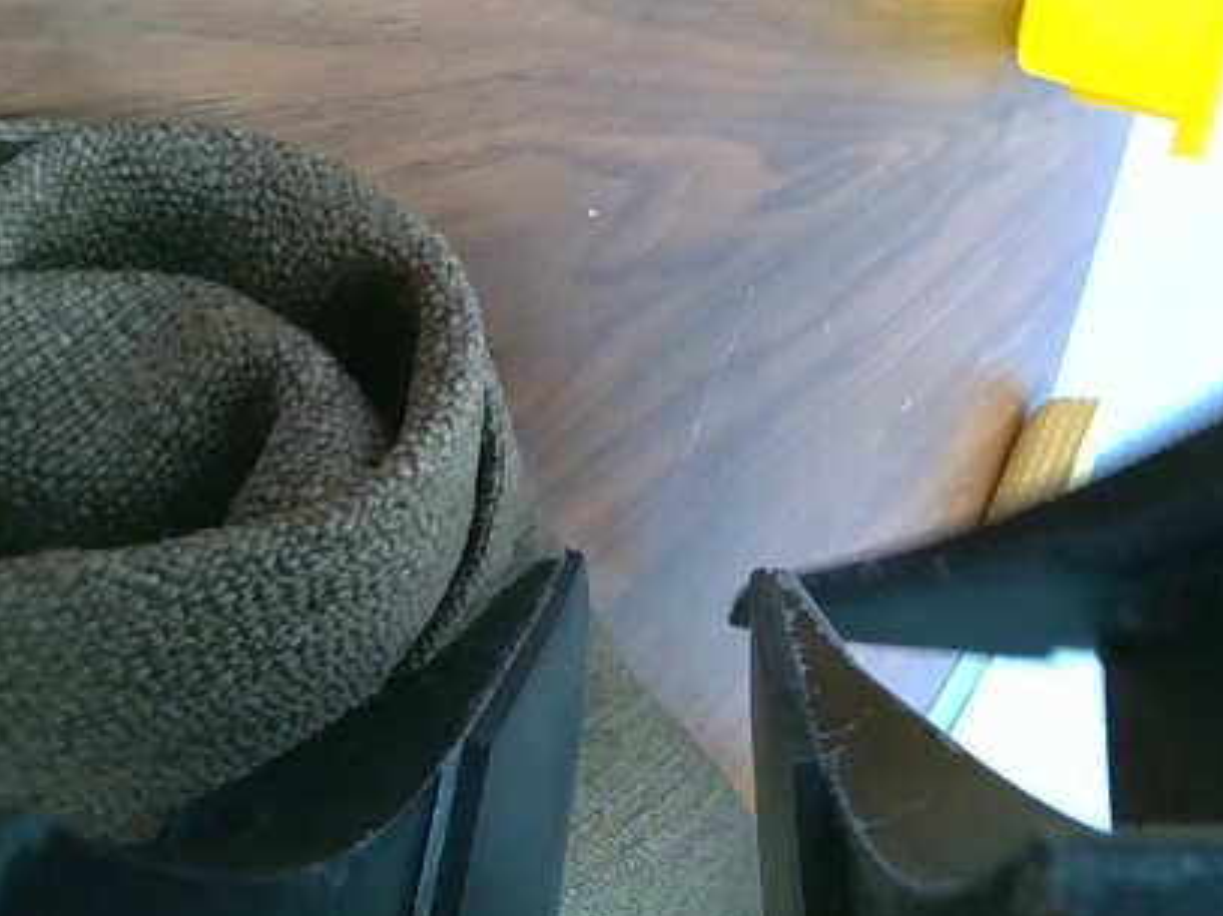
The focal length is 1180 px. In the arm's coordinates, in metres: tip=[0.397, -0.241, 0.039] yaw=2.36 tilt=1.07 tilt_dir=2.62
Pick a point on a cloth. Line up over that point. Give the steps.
Cloth: pixel (130, 442)
Going straight down, the gripper lands at: (471, 505)
Gap right in the image ≈ -0.051 m
Gap up in the image ≈ 0.052 m
Image right, in the arm's axes = (cos(yaw), sin(yaw)) = (cos(2.36), sin(2.36)) = (-0.710, 0.704)
Image up, in the arm's axes = (-sin(yaw), cos(yaw)) = (-0.704, -0.710)
Move = gap right · image right + gap up · image up = -0.051 · (-0.710, 0.704) + 0.052 · (-0.704, -0.710) = (0.000, -0.073) m
Target = tip + move = (0.397, -0.241) + (0.000, -0.073) = (0.397, -0.314) m
Length of the move = √(0.000² + (-0.073)²) = 0.073 m
Lined up already (within 0.02 m)? 0.073 ≥ 0.02, so no
